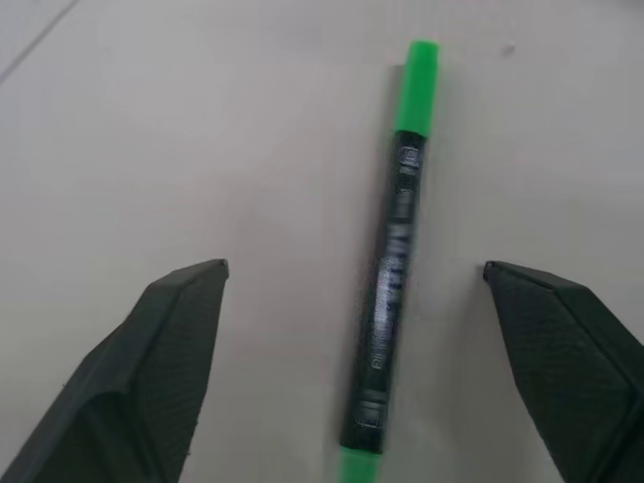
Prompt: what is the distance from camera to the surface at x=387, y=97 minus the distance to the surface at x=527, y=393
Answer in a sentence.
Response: Relative to the camera, the surface at x=387, y=97 is deeper than the surface at x=527, y=393 by 5.5cm.

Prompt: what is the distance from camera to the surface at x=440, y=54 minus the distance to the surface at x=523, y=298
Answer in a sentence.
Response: Relative to the camera, the surface at x=440, y=54 is deeper than the surface at x=523, y=298 by 5.2cm.

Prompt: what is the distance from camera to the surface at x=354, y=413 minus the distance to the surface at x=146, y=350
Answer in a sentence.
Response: Relative to the camera, the surface at x=354, y=413 is deeper than the surface at x=146, y=350 by 4.2cm.

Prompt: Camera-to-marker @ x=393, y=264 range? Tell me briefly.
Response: The camera sees the marker @ x=393, y=264 at a depth of 11.0cm.

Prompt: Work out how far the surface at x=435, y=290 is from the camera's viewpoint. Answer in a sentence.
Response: From the viewpoint of this photo, the surface at x=435, y=290 is 11.8cm away.

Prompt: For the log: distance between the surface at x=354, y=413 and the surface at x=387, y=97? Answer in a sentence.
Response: Measured point to point, the surface at x=354, y=413 and the surface at x=387, y=97 are 10.0cm apart.

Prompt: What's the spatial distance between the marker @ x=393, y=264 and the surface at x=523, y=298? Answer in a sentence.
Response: The direct distance between the marker @ x=393, y=264 and the surface at x=523, y=298 works out to 3.5cm.

